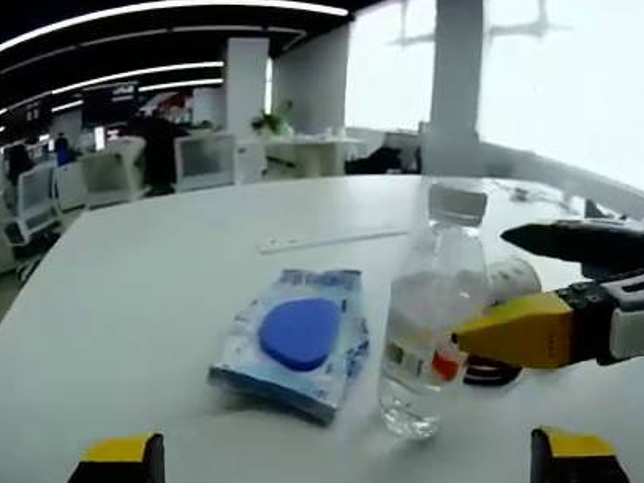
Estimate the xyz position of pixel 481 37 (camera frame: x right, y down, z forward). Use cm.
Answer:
(141.6, -196.4, 244.9)

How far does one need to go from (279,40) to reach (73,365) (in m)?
6.599

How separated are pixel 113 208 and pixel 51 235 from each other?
2162mm

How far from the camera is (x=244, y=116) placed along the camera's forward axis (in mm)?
5523

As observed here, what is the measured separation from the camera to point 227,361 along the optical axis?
10.29 inches

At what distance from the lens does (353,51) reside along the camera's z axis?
4292 millimetres

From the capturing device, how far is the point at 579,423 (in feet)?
0.648

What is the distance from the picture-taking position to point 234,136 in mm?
2265

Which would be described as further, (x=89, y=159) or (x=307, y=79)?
(x=307, y=79)

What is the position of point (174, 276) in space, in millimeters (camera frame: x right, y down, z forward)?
(-214, 45, 454)

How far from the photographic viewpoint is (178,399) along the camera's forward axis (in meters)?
0.239

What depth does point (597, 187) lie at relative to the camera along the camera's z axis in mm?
1771

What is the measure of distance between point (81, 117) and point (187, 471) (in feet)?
11.313

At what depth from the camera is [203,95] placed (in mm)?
5707

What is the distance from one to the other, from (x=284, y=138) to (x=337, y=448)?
3.568m

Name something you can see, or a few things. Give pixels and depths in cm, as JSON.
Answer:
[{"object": "bottle", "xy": [429, 320], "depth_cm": 17.2}, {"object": "white tabletop", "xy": [195, 285], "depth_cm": 42.9}]

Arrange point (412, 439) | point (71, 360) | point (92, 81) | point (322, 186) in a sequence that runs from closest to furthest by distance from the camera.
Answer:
point (412, 439), point (71, 360), point (322, 186), point (92, 81)

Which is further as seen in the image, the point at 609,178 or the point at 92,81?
the point at 92,81
